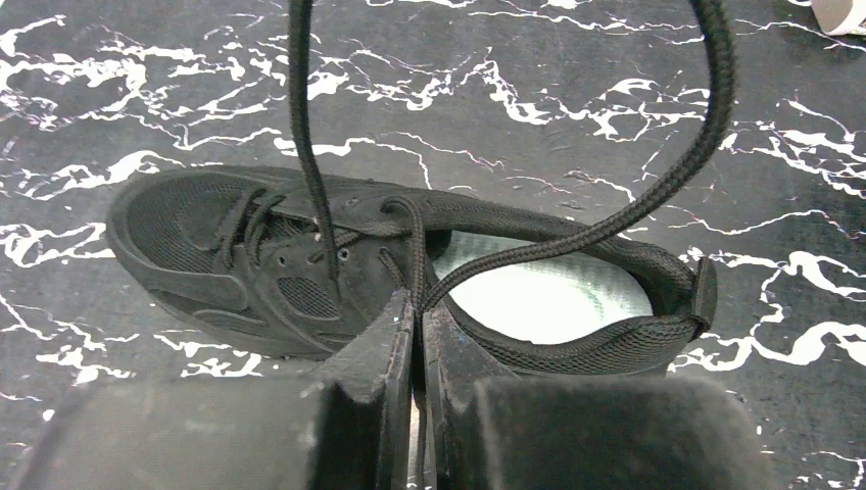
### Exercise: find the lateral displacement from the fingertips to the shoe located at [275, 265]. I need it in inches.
2.3 left

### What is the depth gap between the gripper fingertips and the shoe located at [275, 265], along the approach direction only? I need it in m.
0.026

